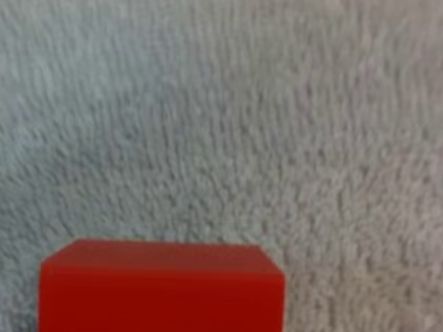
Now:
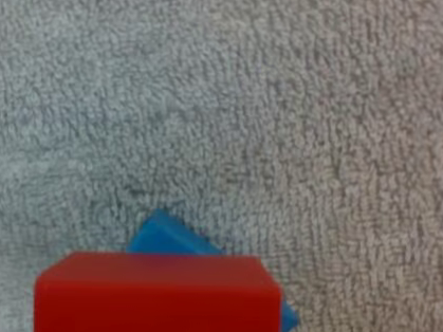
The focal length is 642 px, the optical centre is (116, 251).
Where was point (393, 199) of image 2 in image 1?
out of view
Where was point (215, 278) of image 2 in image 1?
moved
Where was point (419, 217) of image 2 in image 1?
out of view
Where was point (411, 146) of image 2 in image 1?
out of view
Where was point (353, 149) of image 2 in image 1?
out of view
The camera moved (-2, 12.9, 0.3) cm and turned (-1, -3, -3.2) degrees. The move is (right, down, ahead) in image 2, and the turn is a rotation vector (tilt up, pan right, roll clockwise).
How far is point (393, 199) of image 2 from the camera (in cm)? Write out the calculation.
Match in image 1: out of view, so can't triangulate
Depth ≈ 17.3 cm
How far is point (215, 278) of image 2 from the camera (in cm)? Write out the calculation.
Match in image 1: it moved, so can't triangulate
Depth ≈ 10.7 cm
